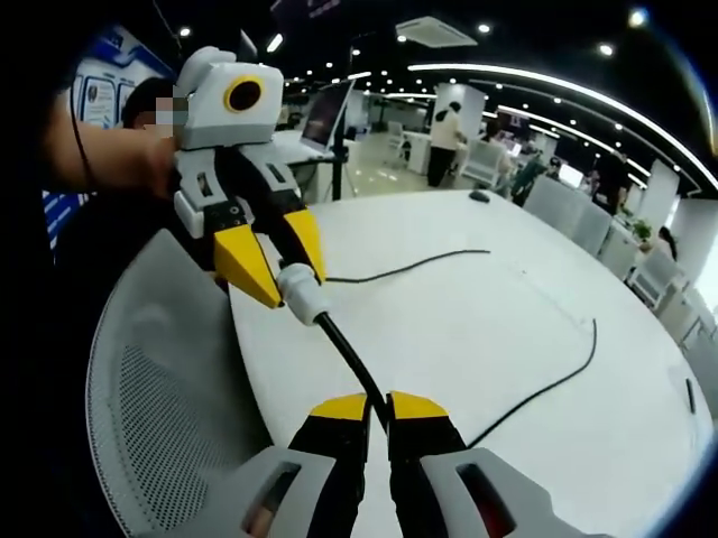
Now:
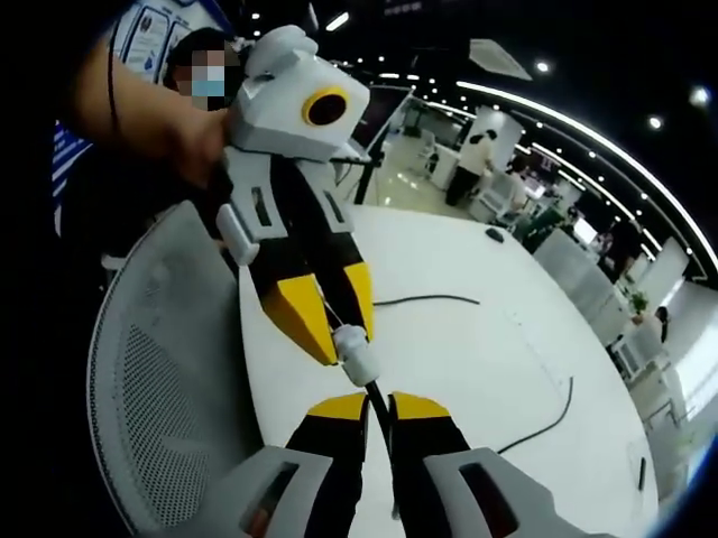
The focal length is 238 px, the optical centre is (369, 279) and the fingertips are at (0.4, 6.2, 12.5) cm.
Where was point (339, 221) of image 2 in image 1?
[280, 182]
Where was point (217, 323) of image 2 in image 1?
[213, 336]
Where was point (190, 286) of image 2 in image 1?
[179, 303]
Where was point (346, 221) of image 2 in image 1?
[288, 182]
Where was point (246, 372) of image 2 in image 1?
[248, 377]
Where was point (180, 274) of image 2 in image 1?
[168, 293]
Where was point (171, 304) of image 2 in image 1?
[163, 321]
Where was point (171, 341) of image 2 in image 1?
[167, 355]
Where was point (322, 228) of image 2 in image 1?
[265, 191]
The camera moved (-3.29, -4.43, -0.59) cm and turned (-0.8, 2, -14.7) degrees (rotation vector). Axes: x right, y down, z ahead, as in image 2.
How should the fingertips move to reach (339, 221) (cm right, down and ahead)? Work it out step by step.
In image 1: (280, 182)
Lens distortion: too large to triangulate
Depth ≈ 14.6 cm
Right of the camera = (x - centre x) × depth / focal length = (339 - 369) × 14.6 / 238 = -1.8 cm
Down from the camera = (y - centre y) × depth / focal length = (221 - 279) × 14.6 / 238 = -3.6 cm
Offset = (right, down, depth) - fingertips = (-1.8, -3.6, 14.6) - (0.4, 6.2, 12.5) = (-2.2, -9.8, 2.1) cm
Between the fingers? no
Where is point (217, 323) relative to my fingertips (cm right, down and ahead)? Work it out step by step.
In image 1: (213, 336)
Lens distortion: too large to triangulate
Depth ≈ 26.9 cm
Right of the camera ≈ -20.5 cm
Down from the camera ≈ 5.9 cm
Offset = (right, down, depth) - fingertips = (-20.5, 5.9, 26.9) - (0.4, 6.2, 12.5) = (-20.9, -0.3, 14.4) cm
Between the fingers? no
